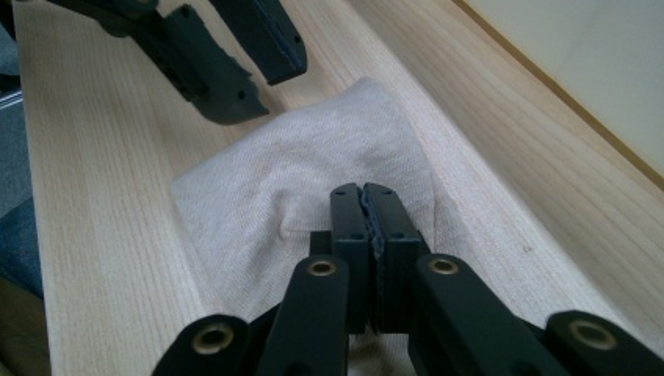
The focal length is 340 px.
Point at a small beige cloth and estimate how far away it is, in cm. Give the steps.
Position in the image: (252, 198)
Edges: (196, 247), (424, 155)
Size in the image = √((424 - 196)² + (247 - 155)²) = 246 px
Physical size ≈ 8.3 cm
Depth = focal length · physical size / size in the image = 340 · 8.3 / 246 = 11.5 cm
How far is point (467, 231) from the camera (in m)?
0.120
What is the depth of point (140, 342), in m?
0.112
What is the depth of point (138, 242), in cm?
12.8
